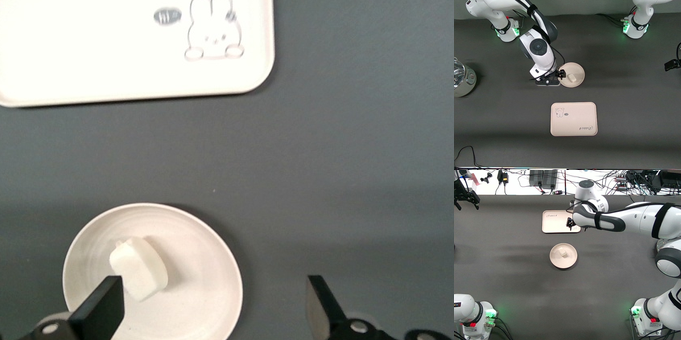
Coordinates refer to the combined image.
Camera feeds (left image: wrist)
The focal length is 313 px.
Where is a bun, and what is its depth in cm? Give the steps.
Position in the image: (138, 268)
Endpoints: (123, 241), (155, 293)
Apparent size = √((155 - 123)² + (293 - 241)²) = 61 px
True size ≈ 6.1 cm
Distance = focal length × true size / apparent size = 313 × 6.1 / 61 = 31.3 cm
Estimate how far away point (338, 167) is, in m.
0.334
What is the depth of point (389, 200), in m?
0.338
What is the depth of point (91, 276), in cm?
35.9
